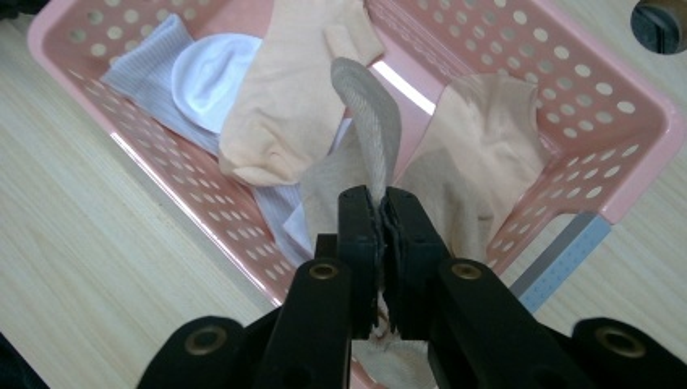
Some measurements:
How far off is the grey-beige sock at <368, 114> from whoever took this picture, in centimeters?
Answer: 13.3
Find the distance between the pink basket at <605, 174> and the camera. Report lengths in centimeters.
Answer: 19.0
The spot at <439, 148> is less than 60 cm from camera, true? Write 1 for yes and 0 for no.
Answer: 1
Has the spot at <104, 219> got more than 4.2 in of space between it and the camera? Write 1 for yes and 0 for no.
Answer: 1
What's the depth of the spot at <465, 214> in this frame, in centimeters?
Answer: 21.6
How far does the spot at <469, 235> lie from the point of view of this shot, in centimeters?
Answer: 21.3
